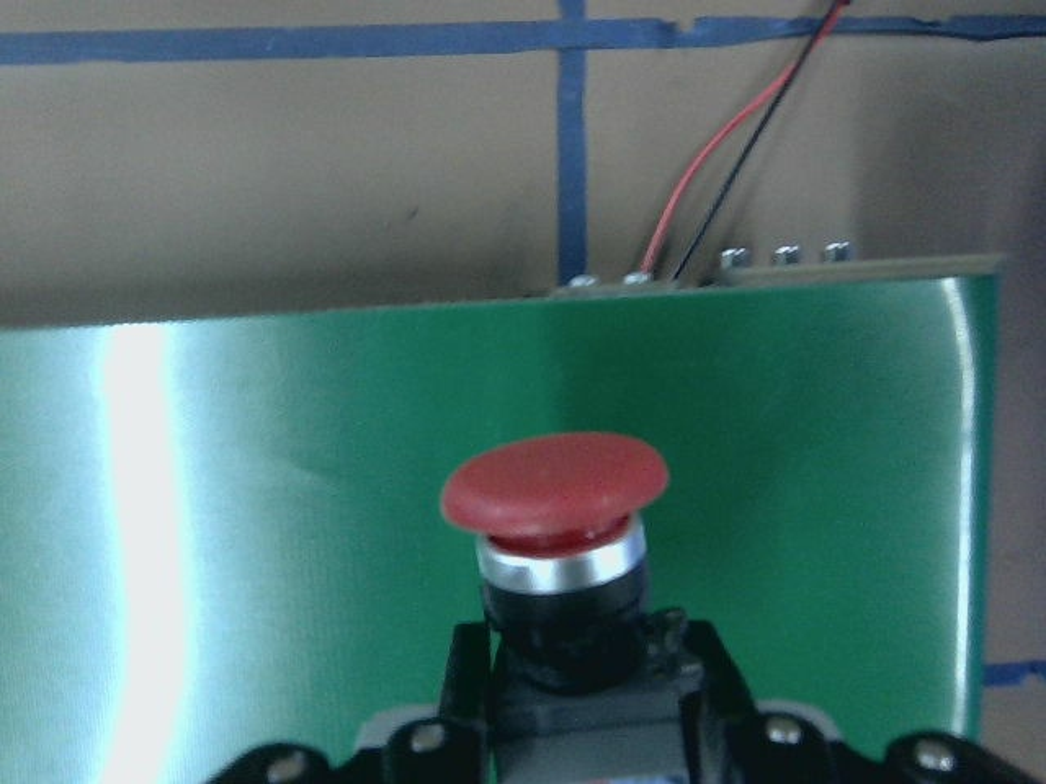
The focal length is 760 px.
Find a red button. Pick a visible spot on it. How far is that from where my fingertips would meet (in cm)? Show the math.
Where the fingertips would meet: at (582, 665), depth ≈ 16.0 cm
Red button: at (546, 497), depth ≈ 13.8 cm
Ahead = object depth - fingertip depth = 13.8 - 16.0 = -2.2 cm
Right of the fingertips ≈ -0.8 cm
Down from the fingertips ≈ -3.8 cm
Distance = √(ahead² + right² + down²) = √((-2.2)² + (-0.8)² + (-3.8)²) = 4.5 cm
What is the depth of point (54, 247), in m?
0.258
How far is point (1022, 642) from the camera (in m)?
0.294
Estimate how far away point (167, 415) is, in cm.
19.9
